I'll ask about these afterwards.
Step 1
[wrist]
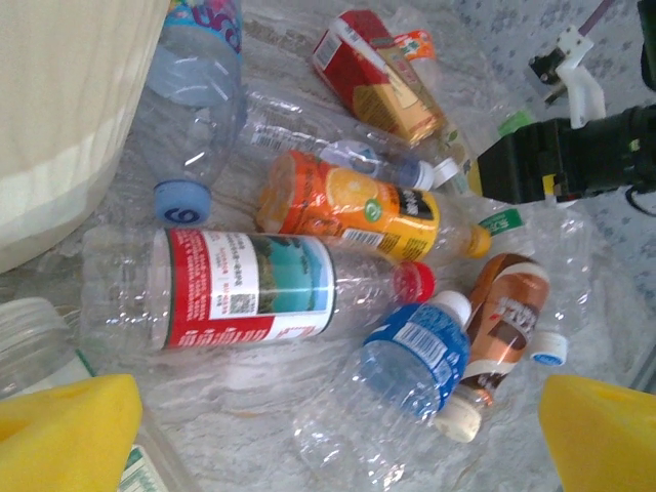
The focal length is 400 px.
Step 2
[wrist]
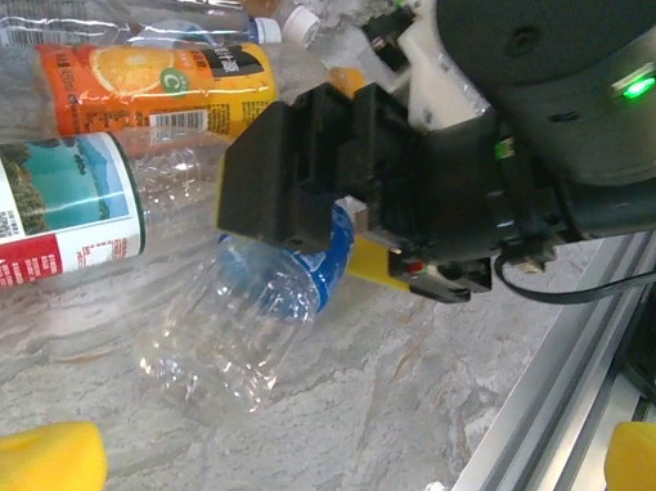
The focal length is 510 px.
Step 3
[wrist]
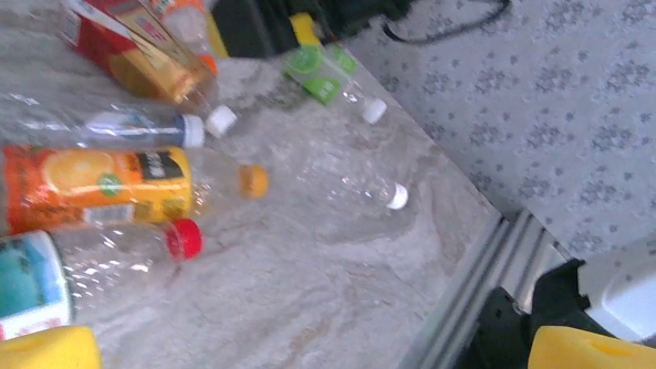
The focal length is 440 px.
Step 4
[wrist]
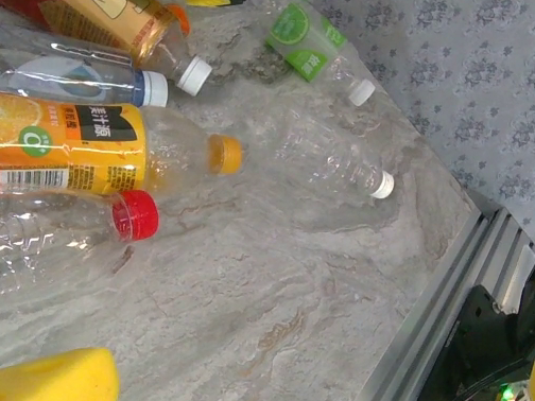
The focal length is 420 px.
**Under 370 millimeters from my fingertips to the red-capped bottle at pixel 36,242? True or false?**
True

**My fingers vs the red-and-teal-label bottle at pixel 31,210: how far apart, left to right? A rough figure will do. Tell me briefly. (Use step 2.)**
Should be 132 millimeters left.

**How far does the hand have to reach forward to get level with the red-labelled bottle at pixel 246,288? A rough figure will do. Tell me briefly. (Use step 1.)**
Roughly 103 millimeters ahead of the tips.

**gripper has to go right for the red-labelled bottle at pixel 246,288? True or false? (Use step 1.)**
False

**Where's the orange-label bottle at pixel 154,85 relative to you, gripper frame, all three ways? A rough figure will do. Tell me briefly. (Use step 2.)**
Should be 106 millimeters left, 41 millimeters up and 213 millimeters forward.

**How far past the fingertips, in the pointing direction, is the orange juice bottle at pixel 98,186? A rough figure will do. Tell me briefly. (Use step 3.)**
Something like 200 millimeters.

